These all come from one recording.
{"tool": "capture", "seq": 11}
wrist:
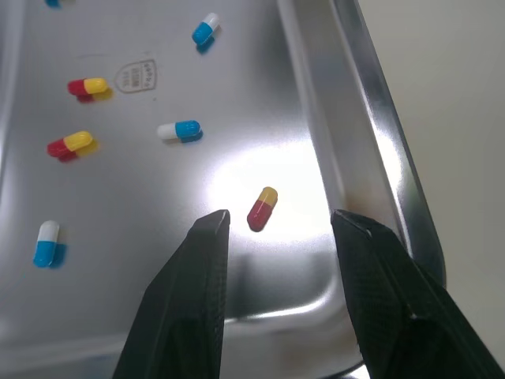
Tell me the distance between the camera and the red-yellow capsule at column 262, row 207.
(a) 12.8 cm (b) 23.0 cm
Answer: (a) 12.8 cm
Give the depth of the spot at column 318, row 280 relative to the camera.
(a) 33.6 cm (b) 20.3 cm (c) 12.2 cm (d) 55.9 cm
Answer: (c) 12.2 cm
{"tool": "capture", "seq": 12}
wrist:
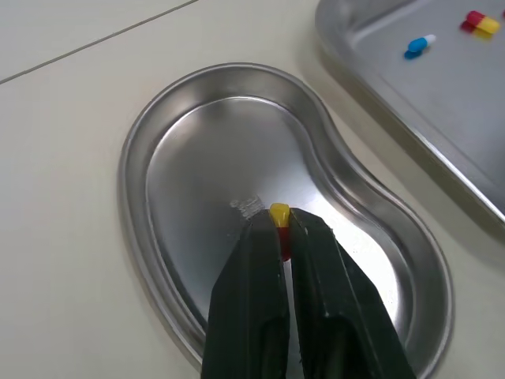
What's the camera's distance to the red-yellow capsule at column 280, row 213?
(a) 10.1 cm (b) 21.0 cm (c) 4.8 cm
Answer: (a) 10.1 cm
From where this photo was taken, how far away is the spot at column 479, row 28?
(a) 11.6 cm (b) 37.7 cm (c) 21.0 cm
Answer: (c) 21.0 cm
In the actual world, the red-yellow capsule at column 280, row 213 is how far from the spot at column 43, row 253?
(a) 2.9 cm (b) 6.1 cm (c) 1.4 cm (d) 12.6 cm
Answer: (d) 12.6 cm
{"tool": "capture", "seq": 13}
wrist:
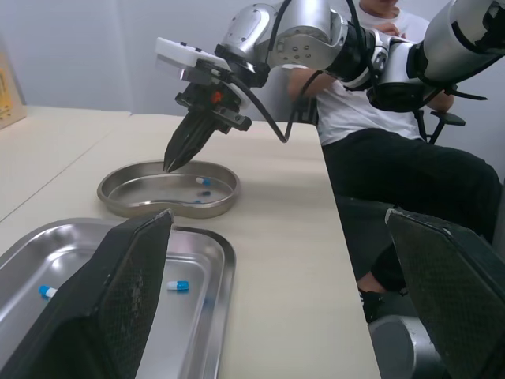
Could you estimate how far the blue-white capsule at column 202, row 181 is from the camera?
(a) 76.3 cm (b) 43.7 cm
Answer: (b) 43.7 cm
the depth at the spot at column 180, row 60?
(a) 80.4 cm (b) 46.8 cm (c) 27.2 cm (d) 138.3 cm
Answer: (c) 27.2 cm
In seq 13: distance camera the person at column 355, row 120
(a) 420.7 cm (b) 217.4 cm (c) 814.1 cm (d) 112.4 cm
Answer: (d) 112.4 cm
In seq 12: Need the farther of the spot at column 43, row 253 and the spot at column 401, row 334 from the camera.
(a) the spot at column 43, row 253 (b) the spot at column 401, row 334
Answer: (a) the spot at column 43, row 253
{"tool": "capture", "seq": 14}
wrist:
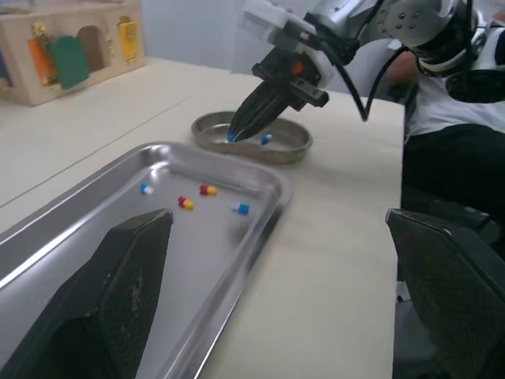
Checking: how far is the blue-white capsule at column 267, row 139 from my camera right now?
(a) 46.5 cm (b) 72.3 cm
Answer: (a) 46.5 cm
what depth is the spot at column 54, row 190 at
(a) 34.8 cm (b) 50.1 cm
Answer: (a) 34.8 cm
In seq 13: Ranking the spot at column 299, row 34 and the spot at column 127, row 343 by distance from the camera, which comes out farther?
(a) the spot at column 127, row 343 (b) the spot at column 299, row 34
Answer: (b) the spot at column 299, row 34
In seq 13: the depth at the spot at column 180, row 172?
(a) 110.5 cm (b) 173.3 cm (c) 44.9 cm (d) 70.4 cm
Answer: (c) 44.9 cm
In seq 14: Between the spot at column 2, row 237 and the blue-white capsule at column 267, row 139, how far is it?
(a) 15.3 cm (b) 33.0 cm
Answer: (b) 33.0 cm
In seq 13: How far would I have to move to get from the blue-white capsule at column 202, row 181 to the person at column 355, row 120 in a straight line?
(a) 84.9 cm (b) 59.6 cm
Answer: (a) 84.9 cm
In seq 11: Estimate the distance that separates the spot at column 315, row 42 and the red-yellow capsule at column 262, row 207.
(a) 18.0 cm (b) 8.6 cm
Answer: (b) 8.6 cm
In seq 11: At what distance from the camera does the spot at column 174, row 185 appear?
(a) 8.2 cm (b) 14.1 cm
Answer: (b) 14.1 cm
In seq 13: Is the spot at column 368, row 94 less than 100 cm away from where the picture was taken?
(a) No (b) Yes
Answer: (b) Yes
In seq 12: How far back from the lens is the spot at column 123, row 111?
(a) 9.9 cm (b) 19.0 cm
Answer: (b) 19.0 cm
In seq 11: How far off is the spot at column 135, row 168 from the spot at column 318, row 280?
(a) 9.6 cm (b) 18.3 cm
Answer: (a) 9.6 cm
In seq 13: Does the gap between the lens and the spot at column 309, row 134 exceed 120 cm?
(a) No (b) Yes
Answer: (a) No
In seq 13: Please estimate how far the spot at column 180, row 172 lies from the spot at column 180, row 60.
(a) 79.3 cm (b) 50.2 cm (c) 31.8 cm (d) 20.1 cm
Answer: (d) 20.1 cm
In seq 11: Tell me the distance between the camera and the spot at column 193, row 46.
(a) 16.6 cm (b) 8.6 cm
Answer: (a) 16.6 cm
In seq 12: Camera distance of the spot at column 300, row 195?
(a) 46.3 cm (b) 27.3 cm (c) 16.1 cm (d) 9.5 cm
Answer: (c) 16.1 cm
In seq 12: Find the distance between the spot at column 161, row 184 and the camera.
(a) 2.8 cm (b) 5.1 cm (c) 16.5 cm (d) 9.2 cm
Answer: (c) 16.5 cm
